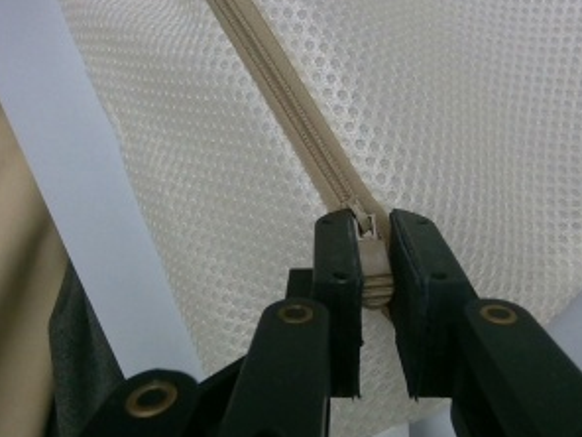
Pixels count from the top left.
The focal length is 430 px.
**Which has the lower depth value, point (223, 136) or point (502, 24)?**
Point (223, 136)

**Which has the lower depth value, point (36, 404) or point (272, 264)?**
Point (272, 264)

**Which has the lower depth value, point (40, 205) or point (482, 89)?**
Point (482, 89)

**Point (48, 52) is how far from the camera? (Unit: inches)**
8.7 inches

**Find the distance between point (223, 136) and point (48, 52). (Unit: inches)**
5.8 inches

